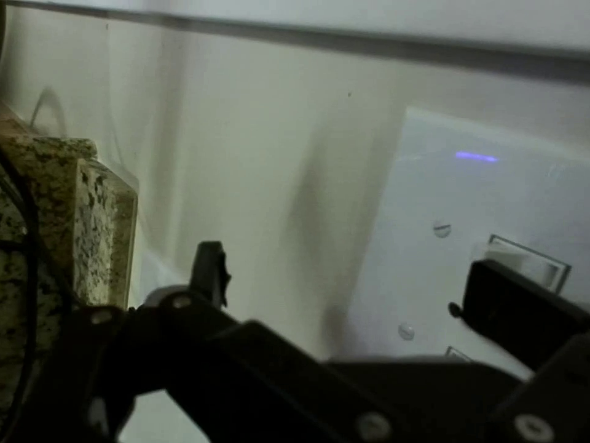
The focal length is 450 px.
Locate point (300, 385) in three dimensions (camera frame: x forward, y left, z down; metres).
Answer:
(0.080, -0.001, 0.029)

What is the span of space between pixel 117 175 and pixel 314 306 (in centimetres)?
26.8

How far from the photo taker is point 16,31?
0.683 metres

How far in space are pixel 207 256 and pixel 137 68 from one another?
28.7cm

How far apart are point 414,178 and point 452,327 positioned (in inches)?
2.32

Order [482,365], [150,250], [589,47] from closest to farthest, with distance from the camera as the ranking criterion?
1. [482,365]
2. [589,47]
3. [150,250]

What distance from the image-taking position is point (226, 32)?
0.891 ft

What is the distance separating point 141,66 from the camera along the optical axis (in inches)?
14.24

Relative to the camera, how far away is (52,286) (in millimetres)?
460

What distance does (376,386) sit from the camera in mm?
89

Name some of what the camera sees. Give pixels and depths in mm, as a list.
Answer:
- white wall plate (535, 190): 151 mm
- switch (530, 261): 154 mm

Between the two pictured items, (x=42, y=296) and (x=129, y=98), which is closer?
(x=129, y=98)

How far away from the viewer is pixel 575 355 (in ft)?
0.308

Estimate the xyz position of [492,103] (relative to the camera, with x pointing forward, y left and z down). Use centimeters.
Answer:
(16.0, -6.7, -4.0)

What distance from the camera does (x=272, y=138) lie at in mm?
246

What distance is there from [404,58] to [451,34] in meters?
0.028

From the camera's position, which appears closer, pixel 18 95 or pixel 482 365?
pixel 482 365

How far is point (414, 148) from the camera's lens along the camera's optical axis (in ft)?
0.597
